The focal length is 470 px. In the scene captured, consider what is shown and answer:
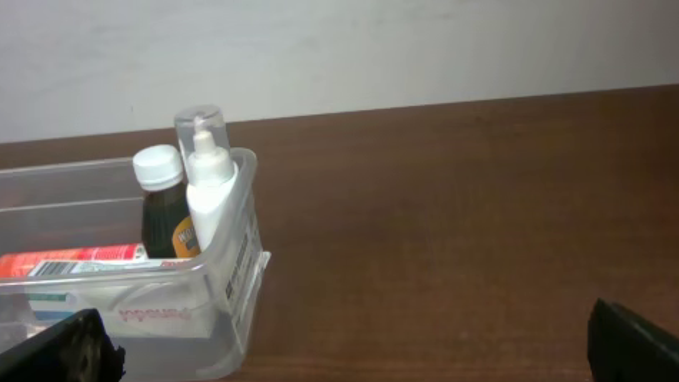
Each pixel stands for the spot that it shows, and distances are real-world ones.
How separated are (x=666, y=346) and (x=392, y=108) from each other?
0.561 meters

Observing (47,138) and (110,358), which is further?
(47,138)

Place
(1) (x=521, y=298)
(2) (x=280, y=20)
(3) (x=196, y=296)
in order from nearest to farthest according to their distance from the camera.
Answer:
(3) (x=196, y=296) < (1) (x=521, y=298) < (2) (x=280, y=20)

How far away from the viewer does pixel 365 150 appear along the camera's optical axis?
1.724 feet

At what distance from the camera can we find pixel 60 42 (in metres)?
0.589

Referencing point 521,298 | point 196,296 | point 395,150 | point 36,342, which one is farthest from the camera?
point 395,150

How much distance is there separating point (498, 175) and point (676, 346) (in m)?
0.396

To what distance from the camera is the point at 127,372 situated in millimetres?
293

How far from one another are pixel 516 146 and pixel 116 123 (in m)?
0.534

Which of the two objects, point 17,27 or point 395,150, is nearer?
point 395,150

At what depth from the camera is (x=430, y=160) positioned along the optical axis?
19.30 inches

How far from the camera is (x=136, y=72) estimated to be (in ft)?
1.995

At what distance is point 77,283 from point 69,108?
49.4 centimetres

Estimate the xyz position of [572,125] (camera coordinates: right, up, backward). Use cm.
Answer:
(26.1, 7.4, -52.1)

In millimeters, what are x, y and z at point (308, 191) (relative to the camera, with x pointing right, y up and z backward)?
(-32, 1, -464)

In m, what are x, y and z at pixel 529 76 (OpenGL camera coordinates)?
(0.242, 0.146, -0.588)

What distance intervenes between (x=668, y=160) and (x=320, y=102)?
0.392m

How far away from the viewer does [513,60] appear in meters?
0.578

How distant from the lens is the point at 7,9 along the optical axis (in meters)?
0.568

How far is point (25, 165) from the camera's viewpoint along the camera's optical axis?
0.599 meters

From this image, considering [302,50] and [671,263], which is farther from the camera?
[302,50]

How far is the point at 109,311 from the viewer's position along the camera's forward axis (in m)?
0.257

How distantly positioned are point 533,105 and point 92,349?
1.919ft
